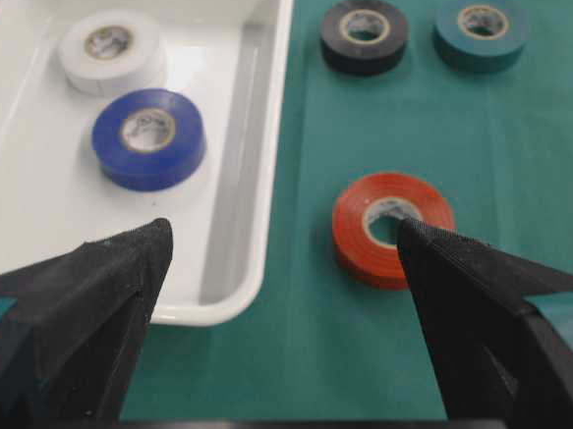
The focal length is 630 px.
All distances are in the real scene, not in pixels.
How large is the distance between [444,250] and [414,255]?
0.019m

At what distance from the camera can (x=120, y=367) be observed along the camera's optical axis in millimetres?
132

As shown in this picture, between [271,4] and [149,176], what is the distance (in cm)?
17.1

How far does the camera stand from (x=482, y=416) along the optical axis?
12.2 cm

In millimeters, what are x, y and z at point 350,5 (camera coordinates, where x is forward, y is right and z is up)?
(489, 50, 164)

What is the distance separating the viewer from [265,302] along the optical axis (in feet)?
1.243

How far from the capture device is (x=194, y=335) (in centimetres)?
36.9

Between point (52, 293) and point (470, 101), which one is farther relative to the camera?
point (470, 101)

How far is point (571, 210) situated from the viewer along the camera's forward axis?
0.409 metres

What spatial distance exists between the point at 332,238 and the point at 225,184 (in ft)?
0.272

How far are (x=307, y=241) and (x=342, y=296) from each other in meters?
0.044

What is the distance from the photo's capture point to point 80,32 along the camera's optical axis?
47.9 cm

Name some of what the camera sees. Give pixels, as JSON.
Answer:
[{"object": "orange tape", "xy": [394, 229]}]

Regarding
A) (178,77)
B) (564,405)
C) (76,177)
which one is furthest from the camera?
(178,77)

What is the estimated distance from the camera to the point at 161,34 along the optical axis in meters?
0.485

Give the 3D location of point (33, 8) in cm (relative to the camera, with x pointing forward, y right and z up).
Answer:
(49.0, -20.0, 16.4)

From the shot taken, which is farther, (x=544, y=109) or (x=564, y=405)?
(x=544, y=109)

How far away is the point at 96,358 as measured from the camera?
13.3 cm
